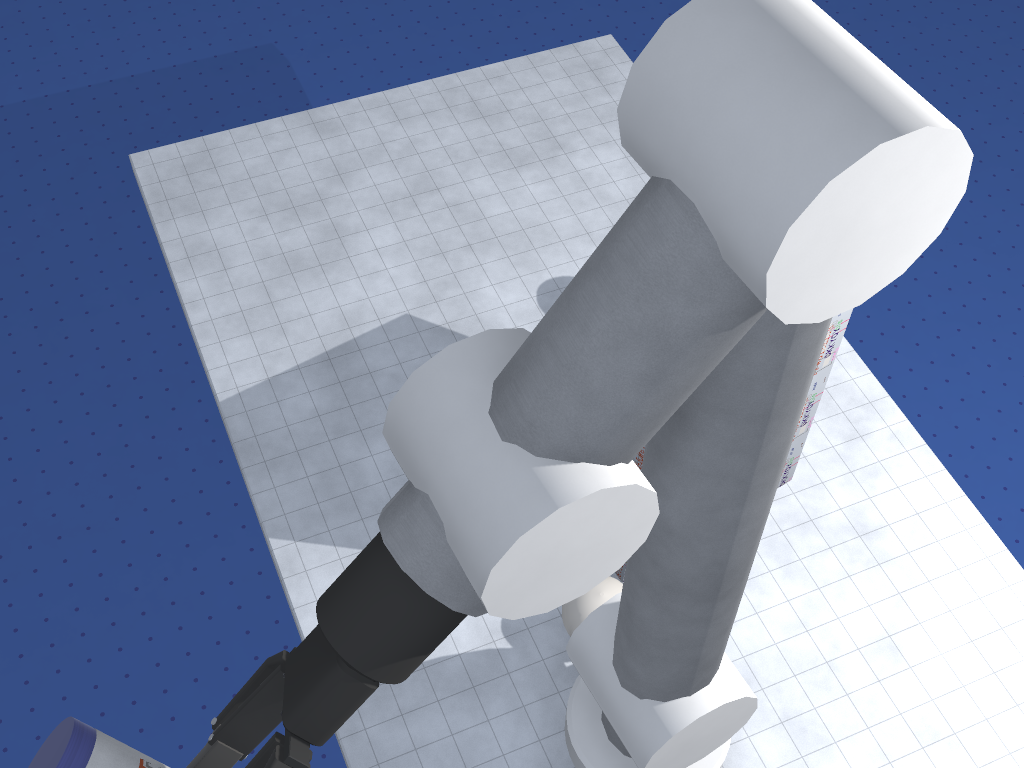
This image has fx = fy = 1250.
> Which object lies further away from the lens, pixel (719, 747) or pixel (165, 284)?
Pixel (165, 284)
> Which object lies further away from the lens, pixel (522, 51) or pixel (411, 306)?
Pixel (522, 51)
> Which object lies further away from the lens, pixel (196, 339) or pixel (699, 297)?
Pixel (196, 339)
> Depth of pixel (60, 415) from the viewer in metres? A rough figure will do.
Around 2.2 metres
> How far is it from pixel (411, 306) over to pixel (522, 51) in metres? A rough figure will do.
Around 1.6 metres
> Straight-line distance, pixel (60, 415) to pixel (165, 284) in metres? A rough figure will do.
Around 0.3 metres
